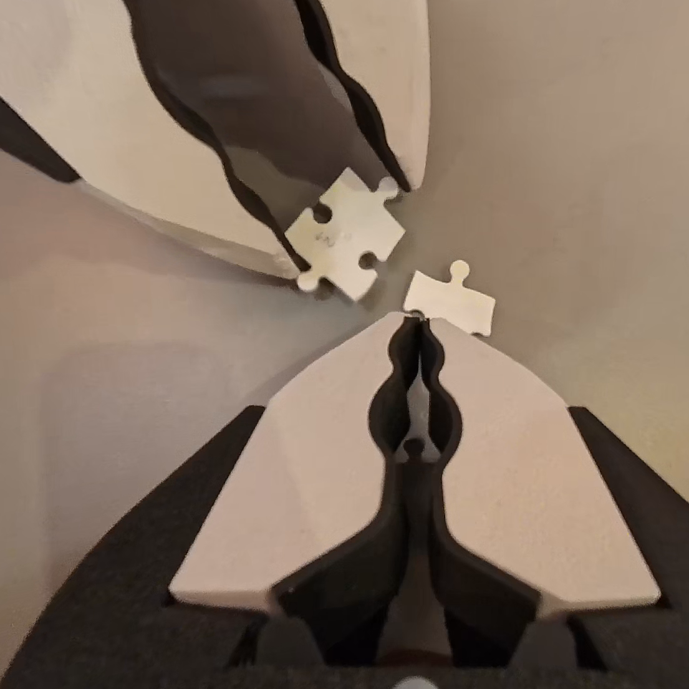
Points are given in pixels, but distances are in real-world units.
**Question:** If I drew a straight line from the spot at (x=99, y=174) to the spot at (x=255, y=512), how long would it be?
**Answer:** 2.8 inches

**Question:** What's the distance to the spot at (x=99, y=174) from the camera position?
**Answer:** 4.2 inches

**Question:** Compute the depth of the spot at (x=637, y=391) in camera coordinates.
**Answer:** 5.3 inches

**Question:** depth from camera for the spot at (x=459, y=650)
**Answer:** 5.1 inches

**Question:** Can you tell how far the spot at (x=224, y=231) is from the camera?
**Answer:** 4.7 inches

